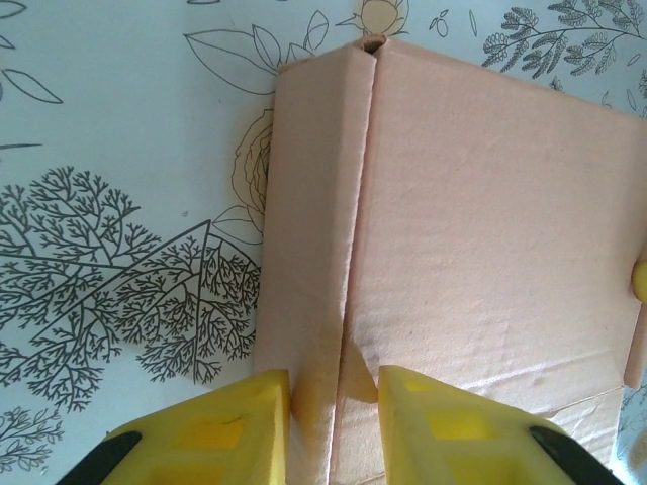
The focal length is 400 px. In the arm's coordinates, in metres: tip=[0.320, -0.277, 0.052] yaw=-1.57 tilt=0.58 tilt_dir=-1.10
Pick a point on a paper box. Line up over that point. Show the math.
Paper box: pixel (457, 209)
Where the gripper would land: (334, 387)
Offset right in the picture ≈ 0.034 m
Offset up in the picture ≈ 0.040 m
Picture right, in the arm's axes = (cos(yaw), sin(yaw)) = (cos(-1.57), sin(-1.57)) = (0.001, -1.000)
Picture up, in the arm's axes = (-sin(yaw), cos(yaw)) = (1.000, 0.001)
Move = offset right * picture right + offset up * picture up = 0.034 * (0.001, -1.000) + 0.040 * (1.000, 0.001) = (0.040, -0.034) m
Goal = tip + move = (0.320, -0.277) + (0.040, -0.034) = (0.360, -0.311) m
Distance to move = sqrt(0.040^2 + (-0.034)^2) = 0.052 m
Lined up before the move (within 0.02 m)? 0.052 >= 0.02, so no
